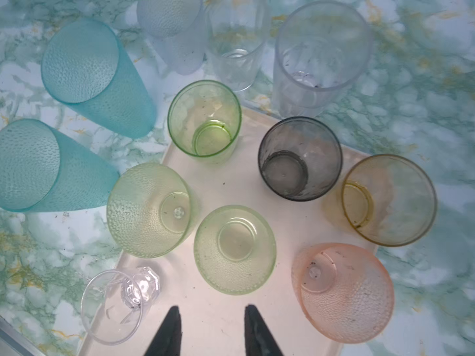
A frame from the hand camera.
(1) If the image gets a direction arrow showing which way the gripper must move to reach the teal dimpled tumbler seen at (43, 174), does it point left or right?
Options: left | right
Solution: left
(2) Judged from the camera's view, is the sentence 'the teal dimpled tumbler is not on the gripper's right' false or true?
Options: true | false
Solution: true
